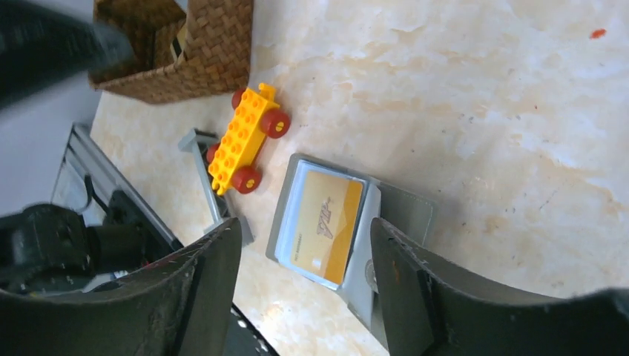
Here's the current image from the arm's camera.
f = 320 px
(1) How much does the gold card measure along its longest side?
Solution: approximately 3.3 inches
(2) I'd like to know which is nearer the camera: the basket or the gold card.
Solution: the gold card
